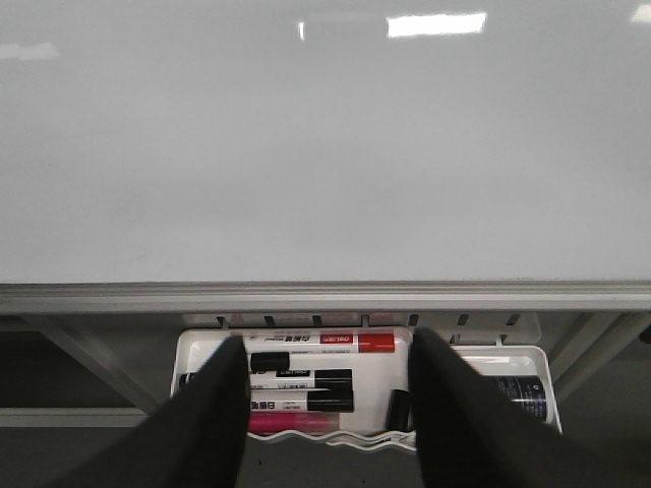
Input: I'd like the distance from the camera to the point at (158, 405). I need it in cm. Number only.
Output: 61.1
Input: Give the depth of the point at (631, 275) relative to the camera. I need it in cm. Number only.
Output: 28.2
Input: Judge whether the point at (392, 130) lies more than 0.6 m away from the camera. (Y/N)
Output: N.
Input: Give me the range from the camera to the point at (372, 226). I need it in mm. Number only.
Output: 274
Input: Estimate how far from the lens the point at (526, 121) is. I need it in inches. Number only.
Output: 9.8
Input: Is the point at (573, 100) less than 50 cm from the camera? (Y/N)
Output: Y.
